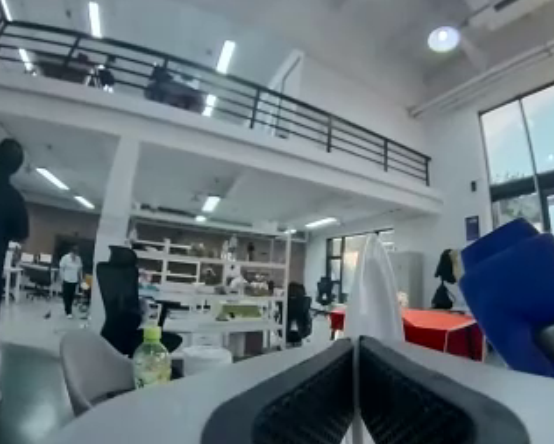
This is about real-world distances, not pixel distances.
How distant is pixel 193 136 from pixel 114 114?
0.971 m

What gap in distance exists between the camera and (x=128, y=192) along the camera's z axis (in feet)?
9.574

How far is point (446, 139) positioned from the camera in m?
5.027

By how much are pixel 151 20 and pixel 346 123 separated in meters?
4.618

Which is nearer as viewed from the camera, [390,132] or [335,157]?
[335,157]

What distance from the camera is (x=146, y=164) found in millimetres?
3887

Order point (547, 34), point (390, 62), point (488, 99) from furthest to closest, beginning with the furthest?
point (390, 62) → point (488, 99) → point (547, 34)

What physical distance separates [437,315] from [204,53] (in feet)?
21.950

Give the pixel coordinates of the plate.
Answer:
[372,286]

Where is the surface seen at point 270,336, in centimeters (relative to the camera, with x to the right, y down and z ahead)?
(-13.4, 165.4, 379.0)

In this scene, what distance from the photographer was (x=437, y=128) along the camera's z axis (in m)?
5.266

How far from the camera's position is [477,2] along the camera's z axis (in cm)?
266.9

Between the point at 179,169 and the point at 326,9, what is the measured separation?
13.393ft

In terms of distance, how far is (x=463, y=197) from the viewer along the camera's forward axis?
4501 millimetres

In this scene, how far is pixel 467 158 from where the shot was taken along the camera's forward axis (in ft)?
14.786

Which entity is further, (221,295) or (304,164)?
(304,164)

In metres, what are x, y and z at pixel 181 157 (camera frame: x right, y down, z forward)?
(-1.275, -0.834, 3.501)

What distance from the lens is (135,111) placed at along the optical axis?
295.3 cm
